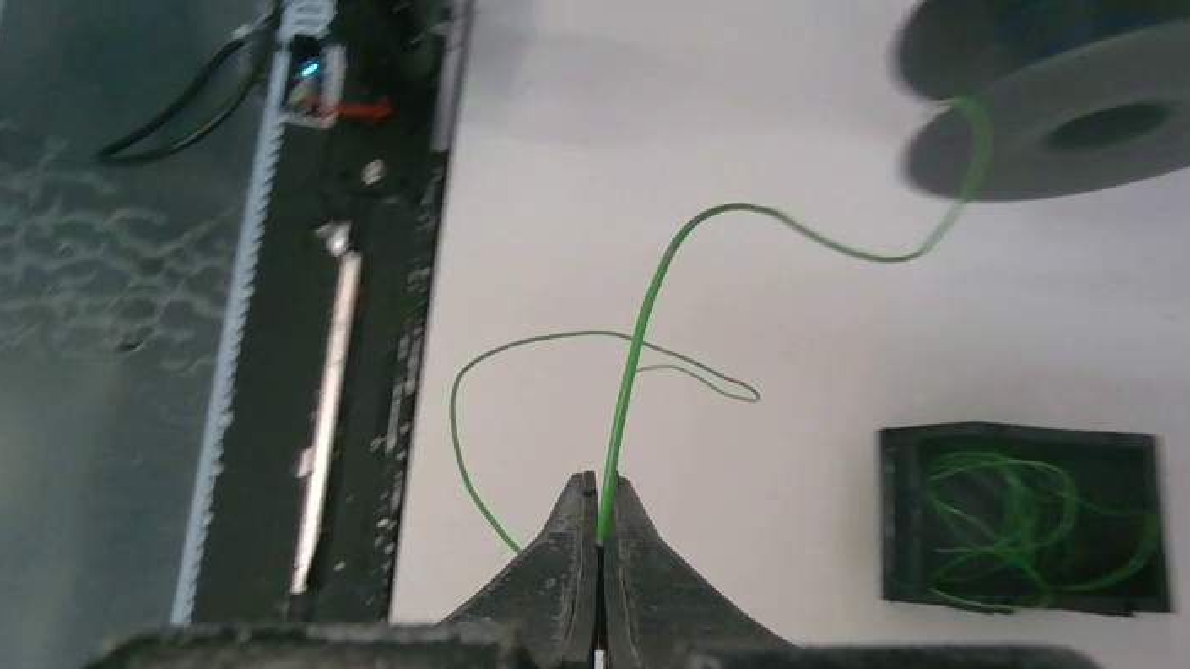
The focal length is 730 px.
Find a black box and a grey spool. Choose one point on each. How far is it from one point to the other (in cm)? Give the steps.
Black box: at (1022, 516), depth ≈ 50.2 cm
Grey spool: at (1146, 102), depth ≈ 34.9 cm
Difference in the image plane ≈ 22.5 cm
Depth difference = 50.2 − 34.9 = 15.3 cm
Distance = √(difference in the image plane² + depth difference²) = √(22.5² + 15.3²) = 27.2 cm
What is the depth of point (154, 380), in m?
0.477
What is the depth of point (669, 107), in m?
0.572
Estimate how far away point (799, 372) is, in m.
0.551
